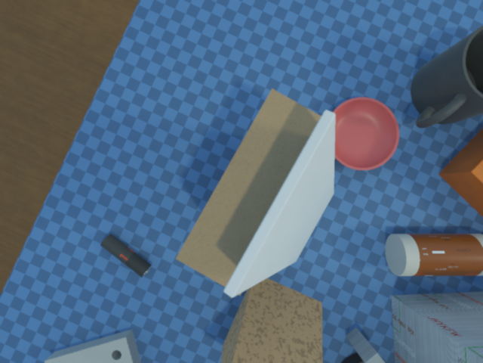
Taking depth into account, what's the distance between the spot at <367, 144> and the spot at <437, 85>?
Roughly 9.6 cm.
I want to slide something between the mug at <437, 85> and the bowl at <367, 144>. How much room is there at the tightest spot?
Roughly 1.8 cm.
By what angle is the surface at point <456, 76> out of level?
Roughly 90°.
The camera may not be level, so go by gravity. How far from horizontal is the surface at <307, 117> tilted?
Roughly 0°.
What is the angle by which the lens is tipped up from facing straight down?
Roughly 1°.
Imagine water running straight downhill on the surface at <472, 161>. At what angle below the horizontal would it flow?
Roughly 90°.
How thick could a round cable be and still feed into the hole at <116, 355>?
Roughly 1.2 cm.
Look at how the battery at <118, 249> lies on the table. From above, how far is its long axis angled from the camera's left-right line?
Roughly 37°.
